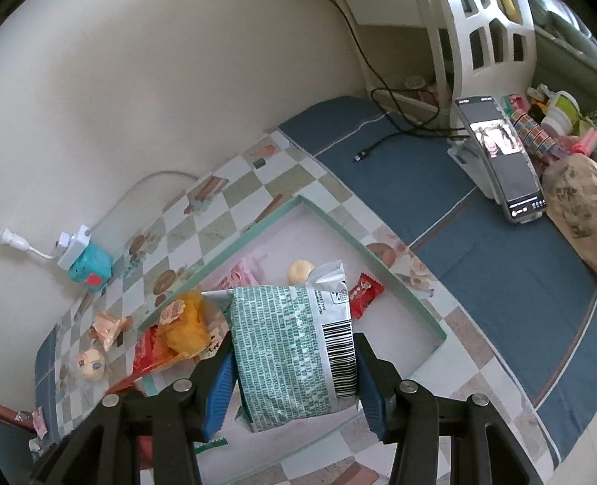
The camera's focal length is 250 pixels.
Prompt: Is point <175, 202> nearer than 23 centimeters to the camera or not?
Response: No.

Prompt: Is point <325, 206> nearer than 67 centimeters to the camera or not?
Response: Yes.

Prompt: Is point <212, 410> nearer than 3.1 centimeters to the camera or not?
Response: No.

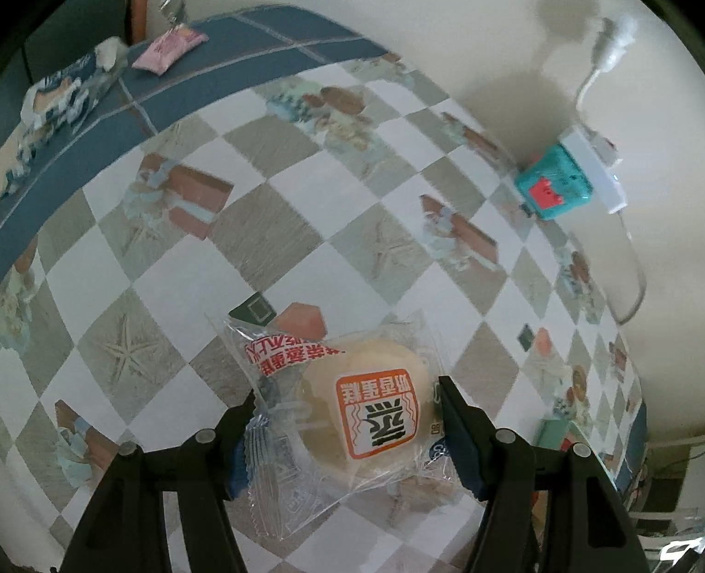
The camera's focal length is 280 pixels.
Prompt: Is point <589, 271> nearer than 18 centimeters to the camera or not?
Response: No.

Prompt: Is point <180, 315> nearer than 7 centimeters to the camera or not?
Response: No.

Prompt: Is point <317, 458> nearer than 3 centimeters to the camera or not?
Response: No.

